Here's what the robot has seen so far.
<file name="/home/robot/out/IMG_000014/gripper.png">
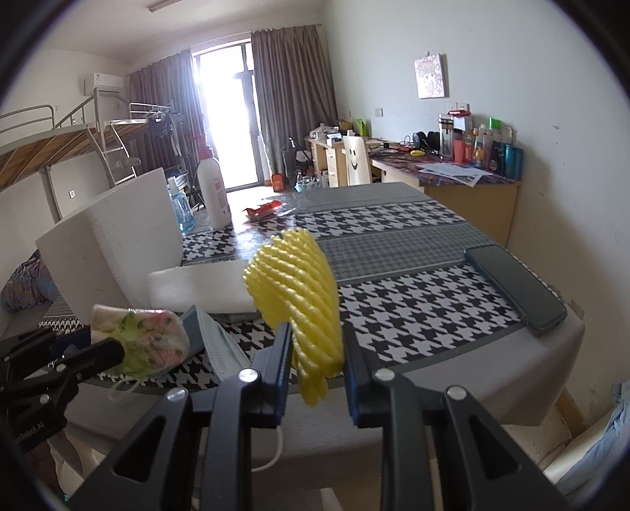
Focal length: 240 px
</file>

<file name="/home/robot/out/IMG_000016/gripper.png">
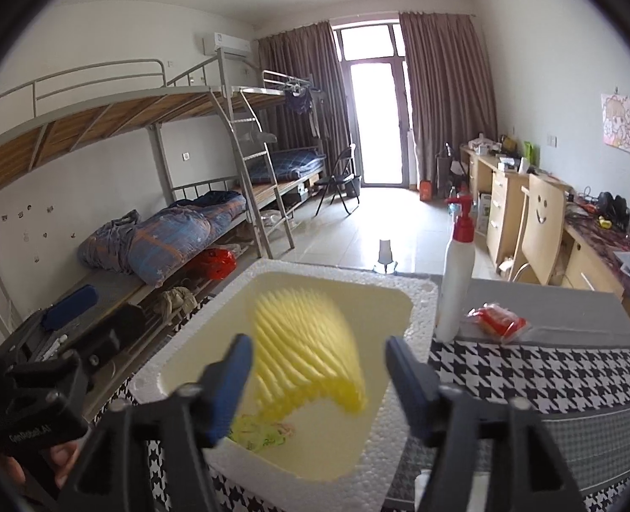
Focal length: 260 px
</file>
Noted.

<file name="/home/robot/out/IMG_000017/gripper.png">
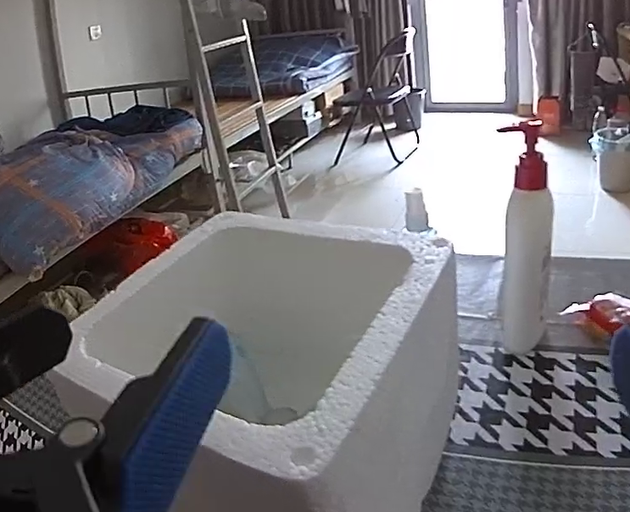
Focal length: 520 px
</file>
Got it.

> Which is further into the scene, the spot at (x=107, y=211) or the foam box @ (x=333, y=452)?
The spot at (x=107, y=211).
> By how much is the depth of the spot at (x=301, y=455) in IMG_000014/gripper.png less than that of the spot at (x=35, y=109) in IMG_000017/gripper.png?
223 cm.
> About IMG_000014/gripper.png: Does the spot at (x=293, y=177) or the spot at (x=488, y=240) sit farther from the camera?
The spot at (x=293, y=177).
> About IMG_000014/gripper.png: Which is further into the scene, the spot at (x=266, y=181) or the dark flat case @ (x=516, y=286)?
The spot at (x=266, y=181).
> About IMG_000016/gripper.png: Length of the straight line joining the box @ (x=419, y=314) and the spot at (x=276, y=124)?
416 cm.
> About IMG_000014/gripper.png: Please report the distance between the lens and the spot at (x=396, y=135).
173 cm.
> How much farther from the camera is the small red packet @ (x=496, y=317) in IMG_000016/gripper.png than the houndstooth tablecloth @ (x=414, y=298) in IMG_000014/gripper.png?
6 cm.
